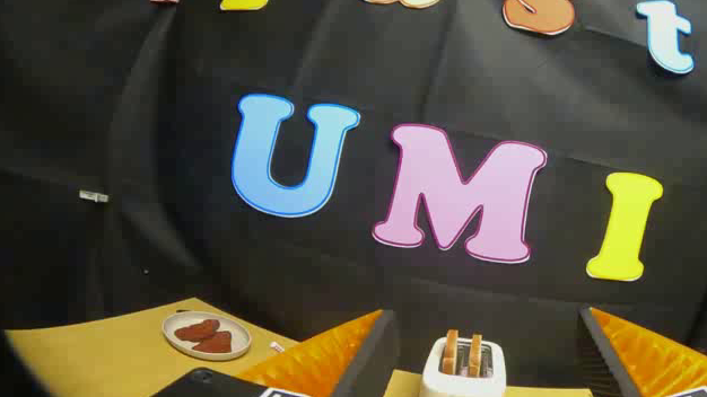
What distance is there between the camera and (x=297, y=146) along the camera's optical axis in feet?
2.912

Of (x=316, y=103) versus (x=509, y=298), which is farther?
(x=316, y=103)

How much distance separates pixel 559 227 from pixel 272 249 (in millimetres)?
673

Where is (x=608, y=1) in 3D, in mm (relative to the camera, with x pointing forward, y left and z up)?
(645, -601, 586)

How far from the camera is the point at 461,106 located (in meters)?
0.763

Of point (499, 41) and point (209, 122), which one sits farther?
point (209, 122)

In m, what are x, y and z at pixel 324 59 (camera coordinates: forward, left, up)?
(0.876, 0.094, 0.389)

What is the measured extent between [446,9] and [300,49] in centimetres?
39.2

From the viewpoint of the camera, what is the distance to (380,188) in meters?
0.817

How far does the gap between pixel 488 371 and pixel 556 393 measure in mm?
277

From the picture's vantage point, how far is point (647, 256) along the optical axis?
0.619m

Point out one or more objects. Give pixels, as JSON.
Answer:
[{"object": "wooden table", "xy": [99, 369]}]

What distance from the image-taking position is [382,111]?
821mm

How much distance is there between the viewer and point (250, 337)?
78.9cm

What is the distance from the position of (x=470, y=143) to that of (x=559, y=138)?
0.198m

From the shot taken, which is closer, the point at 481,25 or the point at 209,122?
the point at 481,25

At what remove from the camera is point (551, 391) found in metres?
0.597

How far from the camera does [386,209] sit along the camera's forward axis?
811mm
